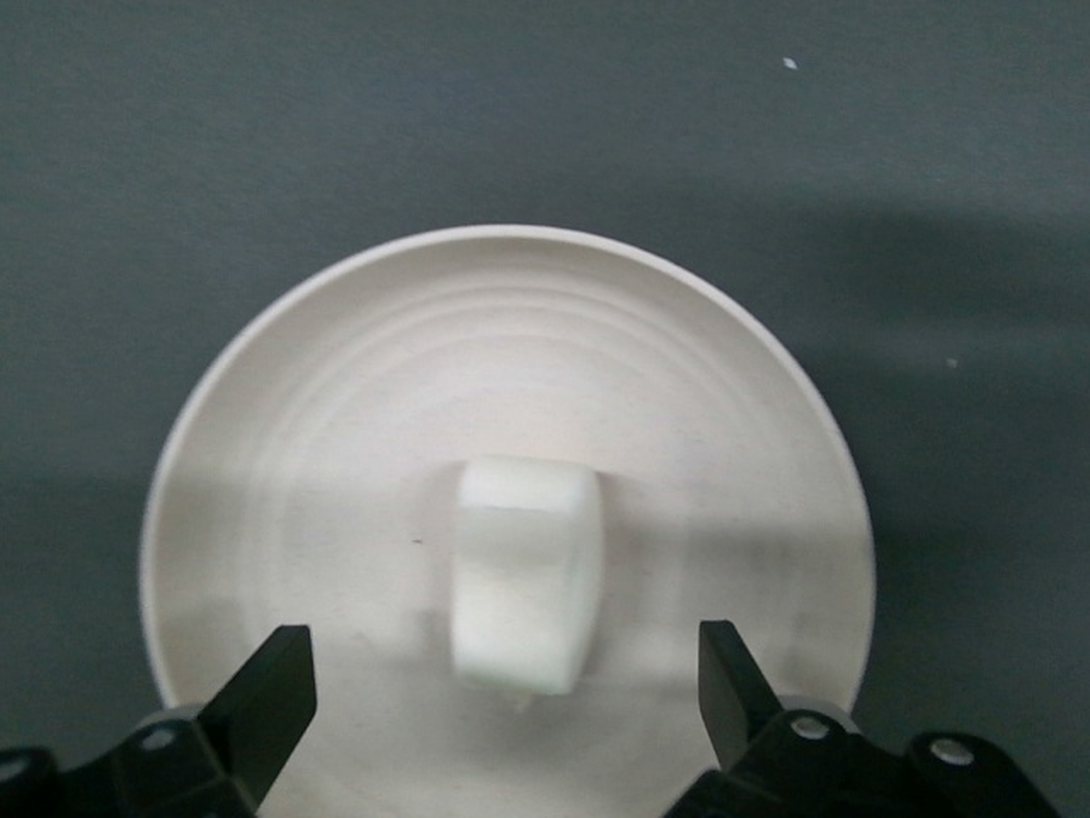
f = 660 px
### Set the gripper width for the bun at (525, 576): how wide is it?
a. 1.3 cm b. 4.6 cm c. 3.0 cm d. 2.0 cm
b.

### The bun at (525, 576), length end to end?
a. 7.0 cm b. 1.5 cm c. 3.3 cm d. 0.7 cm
a.

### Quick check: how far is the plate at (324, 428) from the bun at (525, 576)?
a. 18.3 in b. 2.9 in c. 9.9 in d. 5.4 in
b.

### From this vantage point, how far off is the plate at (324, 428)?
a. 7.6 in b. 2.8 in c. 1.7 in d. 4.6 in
a.

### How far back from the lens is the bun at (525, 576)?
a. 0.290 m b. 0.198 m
b.

